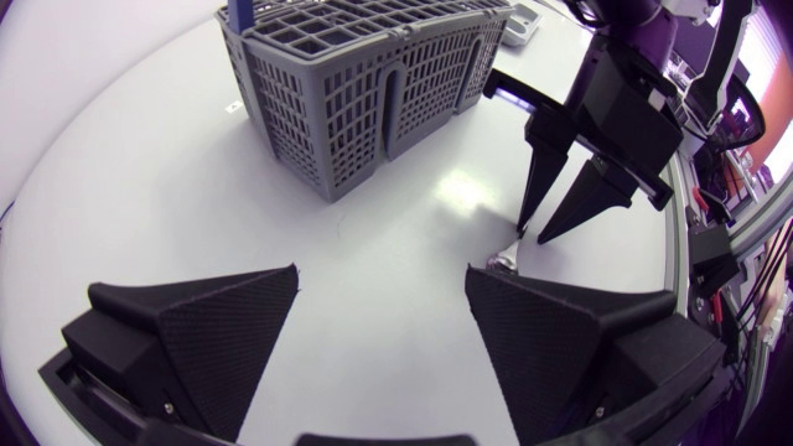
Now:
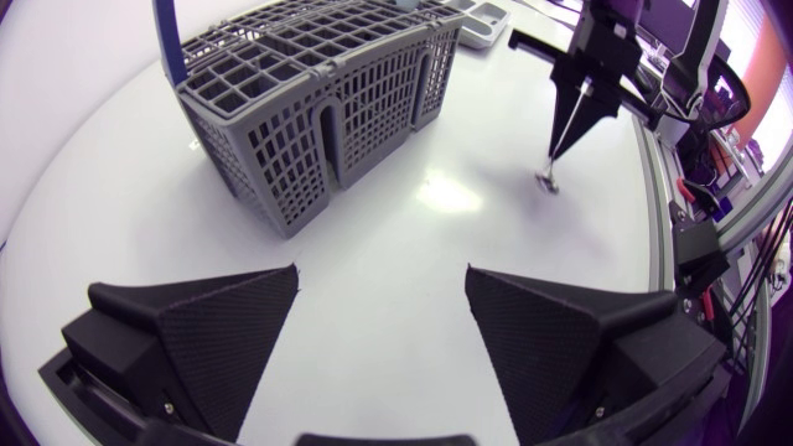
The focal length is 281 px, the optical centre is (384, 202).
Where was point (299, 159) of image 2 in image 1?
[360, 118]
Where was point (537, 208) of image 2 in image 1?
hidden
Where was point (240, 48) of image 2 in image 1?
[308, 7]
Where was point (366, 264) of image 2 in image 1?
[410, 233]
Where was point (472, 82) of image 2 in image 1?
hidden
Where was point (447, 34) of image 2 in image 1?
[497, 24]
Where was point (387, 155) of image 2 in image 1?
[430, 133]
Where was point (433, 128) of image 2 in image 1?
[472, 114]
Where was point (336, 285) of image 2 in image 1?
[379, 252]
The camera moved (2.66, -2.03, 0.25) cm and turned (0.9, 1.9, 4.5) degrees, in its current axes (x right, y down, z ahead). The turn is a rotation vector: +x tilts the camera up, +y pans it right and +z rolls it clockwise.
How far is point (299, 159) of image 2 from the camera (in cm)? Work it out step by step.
Same point in image 1: (360, 118)
Lens distortion: small
Without the rotation = (360, 118) rotated by (-0.9, -1.9, -4.5) degrees = (344, 125)
Shift in x = 344 - 299 = 45 px
Pixels from centre = 344 - 384 = -40 px
Depth = (focal length * move right - pixels from centre * move ahead) / shift = (281 * 2.66 - (-40) * 0.25) / 45 = (747.46 - (-10)) / 45 = 757.46 / 45 = 16.8 cm
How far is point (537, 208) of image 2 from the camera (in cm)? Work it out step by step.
Same point in image 1: hidden, so can't triangulate
Depth by eye ≈ 23.4 cm
